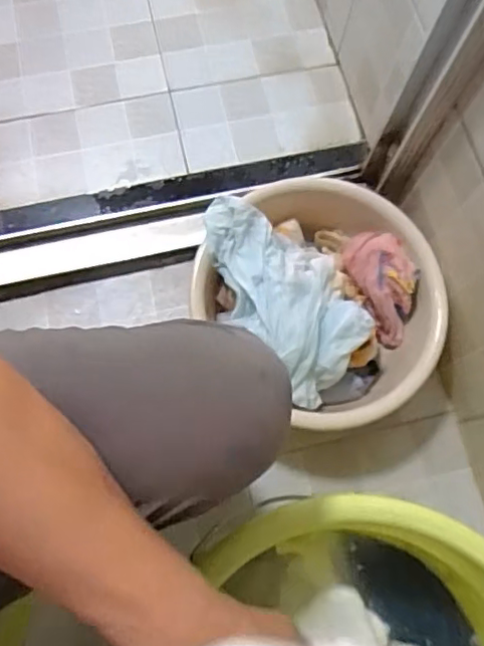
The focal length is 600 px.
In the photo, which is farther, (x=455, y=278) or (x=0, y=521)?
(x=455, y=278)

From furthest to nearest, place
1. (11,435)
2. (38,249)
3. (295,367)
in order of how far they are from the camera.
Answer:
(38,249)
(295,367)
(11,435)

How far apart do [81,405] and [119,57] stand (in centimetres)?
73.0

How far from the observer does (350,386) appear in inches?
30.65

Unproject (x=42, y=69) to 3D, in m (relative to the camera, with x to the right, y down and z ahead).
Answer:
(-0.315, -0.402, 0.900)

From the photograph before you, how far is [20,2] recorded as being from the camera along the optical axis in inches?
36.04

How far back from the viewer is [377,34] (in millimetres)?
824

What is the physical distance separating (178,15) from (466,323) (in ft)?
2.197

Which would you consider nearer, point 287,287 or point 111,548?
point 111,548

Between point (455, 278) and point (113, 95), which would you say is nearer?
point (455, 278)

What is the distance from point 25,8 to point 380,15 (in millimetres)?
567

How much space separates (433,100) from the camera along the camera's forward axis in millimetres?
639

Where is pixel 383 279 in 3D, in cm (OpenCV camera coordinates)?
(18.6, -6.1, 79.0)

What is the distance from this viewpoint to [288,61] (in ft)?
3.071

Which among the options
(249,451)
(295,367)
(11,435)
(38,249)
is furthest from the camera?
(38,249)

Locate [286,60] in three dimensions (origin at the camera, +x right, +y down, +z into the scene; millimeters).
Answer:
(74, -433, 936)

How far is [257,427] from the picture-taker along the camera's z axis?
0.369 metres

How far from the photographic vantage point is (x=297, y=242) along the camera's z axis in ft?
2.680

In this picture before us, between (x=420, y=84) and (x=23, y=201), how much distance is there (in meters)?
0.567

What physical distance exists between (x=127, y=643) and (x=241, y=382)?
0.155 m

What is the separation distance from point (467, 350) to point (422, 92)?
0.312 m

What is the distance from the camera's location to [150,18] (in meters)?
0.942

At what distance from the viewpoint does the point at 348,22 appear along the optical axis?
89.5 cm
